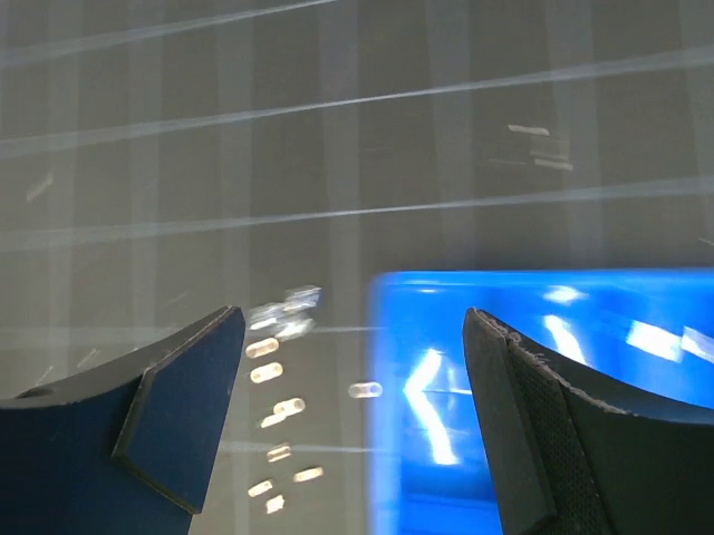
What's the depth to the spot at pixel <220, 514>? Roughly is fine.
41 cm
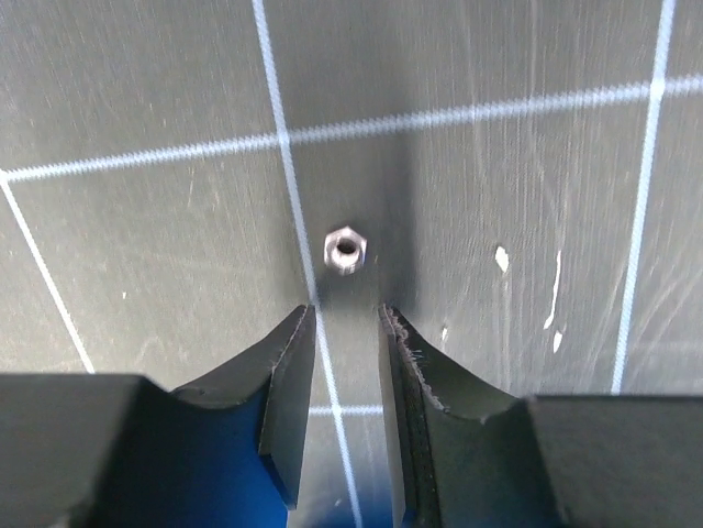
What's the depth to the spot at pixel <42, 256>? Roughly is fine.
16 cm
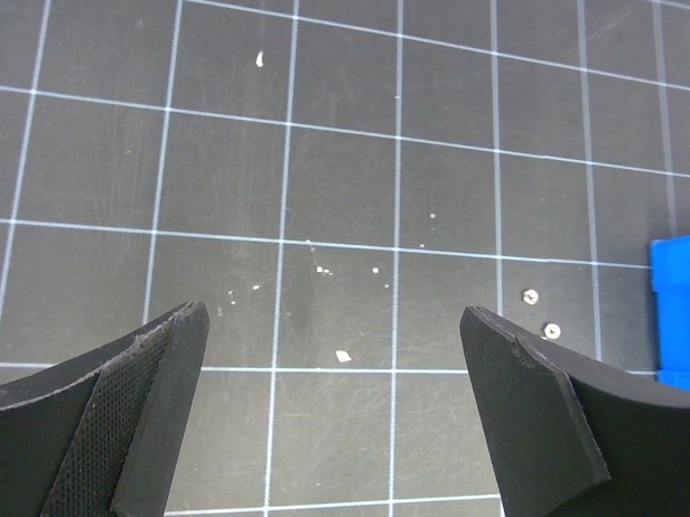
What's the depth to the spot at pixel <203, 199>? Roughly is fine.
37 cm
